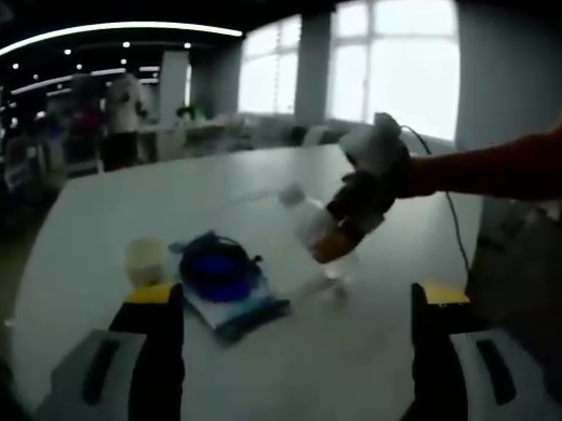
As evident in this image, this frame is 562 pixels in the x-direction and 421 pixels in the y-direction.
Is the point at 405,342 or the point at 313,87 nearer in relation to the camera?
the point at 405,342

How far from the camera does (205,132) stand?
3237 millimetres

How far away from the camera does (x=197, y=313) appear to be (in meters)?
0.27

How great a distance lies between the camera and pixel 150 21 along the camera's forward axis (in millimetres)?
2617

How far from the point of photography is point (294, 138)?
8.812 ft

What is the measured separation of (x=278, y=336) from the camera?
25.2 centimetres

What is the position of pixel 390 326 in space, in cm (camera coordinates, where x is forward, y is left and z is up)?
(25.6, -14.3, -16.1)

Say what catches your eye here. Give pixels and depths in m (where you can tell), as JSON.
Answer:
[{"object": "red sleeve", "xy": [503, 162]}, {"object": "blue-and-white packet", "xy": [244, 312], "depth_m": 0.257}, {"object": "paper cup", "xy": [146, 258], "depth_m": 0.251}, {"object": "black cable coil", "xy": [219, 263]}, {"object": "white table", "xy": [297, 369], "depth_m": 0.208}, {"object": "bottle", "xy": [311, 226], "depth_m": 0.289}]

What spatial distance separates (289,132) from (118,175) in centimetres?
220.6

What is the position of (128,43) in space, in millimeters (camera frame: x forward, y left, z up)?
(3118, 3429, 3450)

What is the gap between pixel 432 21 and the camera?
4.604ft

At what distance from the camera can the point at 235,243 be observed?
15.22 inches

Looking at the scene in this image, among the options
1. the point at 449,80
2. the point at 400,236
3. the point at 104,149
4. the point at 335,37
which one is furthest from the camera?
the point at 335,37

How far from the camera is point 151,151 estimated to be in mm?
2756

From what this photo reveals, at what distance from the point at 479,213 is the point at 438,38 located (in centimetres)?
221.6

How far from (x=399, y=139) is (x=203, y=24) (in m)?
4.75

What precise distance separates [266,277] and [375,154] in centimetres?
23.2

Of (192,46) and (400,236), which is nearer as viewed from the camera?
(400,236)
